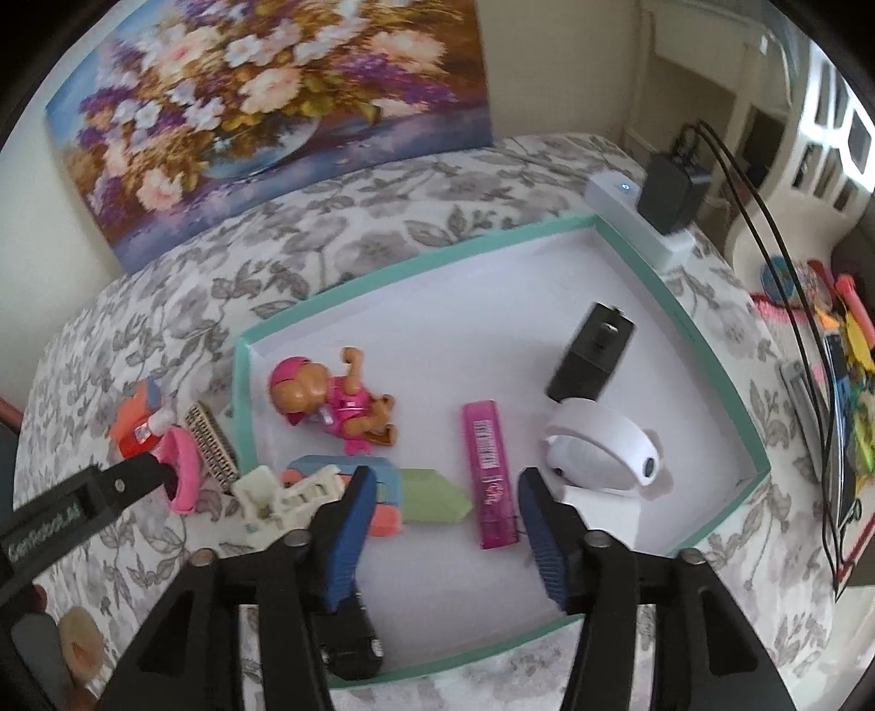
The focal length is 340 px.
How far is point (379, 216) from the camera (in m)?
0.290
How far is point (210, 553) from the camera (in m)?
0.065
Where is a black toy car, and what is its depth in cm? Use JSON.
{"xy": [350, 640], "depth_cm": 12.6}
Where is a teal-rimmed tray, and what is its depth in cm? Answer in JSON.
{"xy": [706, 361], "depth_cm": 17.4}
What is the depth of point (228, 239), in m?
0.318
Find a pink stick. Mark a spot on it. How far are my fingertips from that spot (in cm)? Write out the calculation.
Where the fingertips would meet: pixel (446, 477), depth ≈ 12.9 cm
Pink stick: pixel (490, 471), depth ≈ 16.9 cm
Forward = object depth - fingertip depth = 16.9 - 12.9 = 4.0 cm
Right of the fingertips ≈ 2.3 cm
Down from the fingertips ≈ 0.8 cm
Total distance = sqrt(forward^2 + right^2 + down^2) = sqrt(4.0^2 + 2.3^2 + 0.8^2) = 4.7 cm
